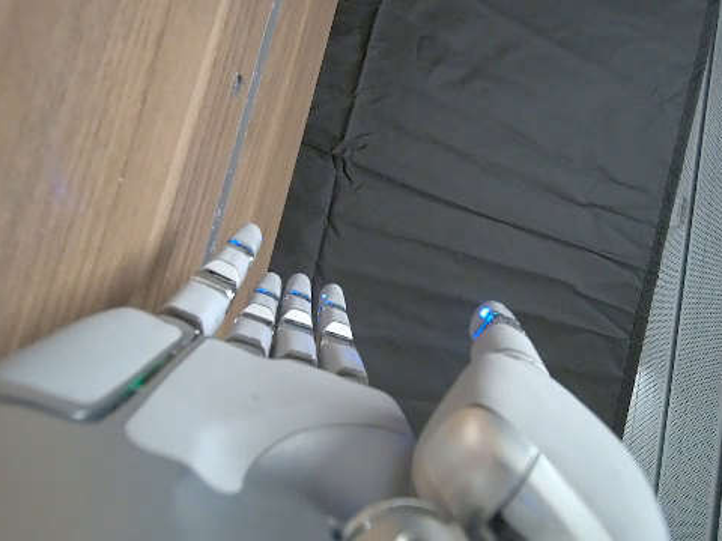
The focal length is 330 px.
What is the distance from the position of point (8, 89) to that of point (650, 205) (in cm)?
104.0

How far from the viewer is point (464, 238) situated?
2.277ft

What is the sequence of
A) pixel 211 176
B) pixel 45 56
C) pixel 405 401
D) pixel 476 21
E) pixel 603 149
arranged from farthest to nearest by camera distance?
pixel 603 149
pixel 476 21
pixel 405 401
pixel 211 176
pixel 45 56

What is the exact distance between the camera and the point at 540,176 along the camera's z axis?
2.422 ft

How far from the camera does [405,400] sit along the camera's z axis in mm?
659

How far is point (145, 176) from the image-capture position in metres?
0.156

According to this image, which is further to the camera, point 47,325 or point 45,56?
point 47,325

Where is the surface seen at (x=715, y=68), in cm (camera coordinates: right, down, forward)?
(153.5, -80.9, 145.8)

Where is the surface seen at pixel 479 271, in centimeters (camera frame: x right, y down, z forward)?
(24.9, 0.2, 69.9)

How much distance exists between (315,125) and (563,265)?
1.958 feet

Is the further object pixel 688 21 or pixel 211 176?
pixel 688 21

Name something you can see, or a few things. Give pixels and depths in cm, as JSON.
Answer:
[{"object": "desk", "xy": [53, 166], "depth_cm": 10.7}]

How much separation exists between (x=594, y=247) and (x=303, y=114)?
688 mm

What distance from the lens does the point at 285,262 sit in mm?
604

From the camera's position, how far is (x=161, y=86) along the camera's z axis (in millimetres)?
152

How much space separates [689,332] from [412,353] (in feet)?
4.508

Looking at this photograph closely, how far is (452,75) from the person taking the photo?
2.298 feet

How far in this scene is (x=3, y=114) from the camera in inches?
3.49
